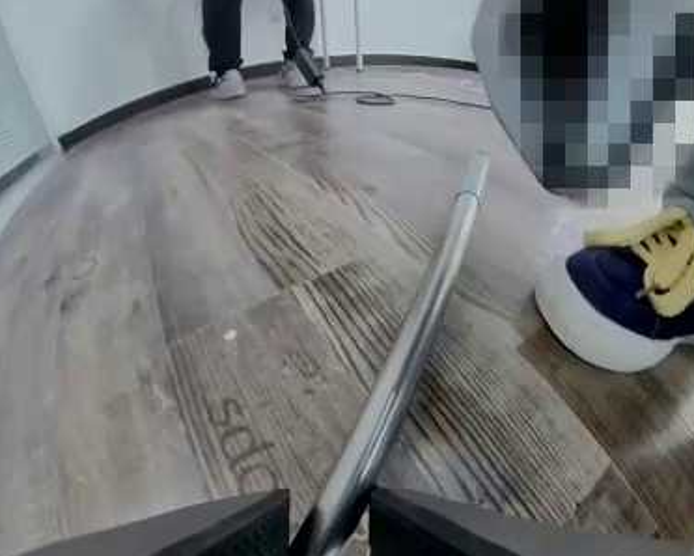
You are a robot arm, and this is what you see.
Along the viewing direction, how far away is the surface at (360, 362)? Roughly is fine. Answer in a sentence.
In camera coordinates, the surface at (360, 362) has a depth of 16 cm.

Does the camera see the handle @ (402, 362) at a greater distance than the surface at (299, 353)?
No

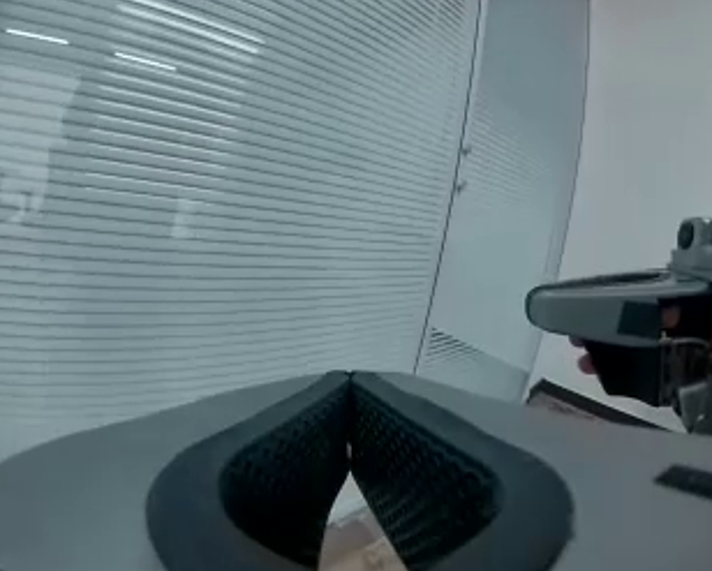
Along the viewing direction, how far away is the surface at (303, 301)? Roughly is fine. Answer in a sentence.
In camera coordinates, the surface at (303, 301) has a depth of 79 cm.

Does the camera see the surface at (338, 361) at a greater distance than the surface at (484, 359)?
No

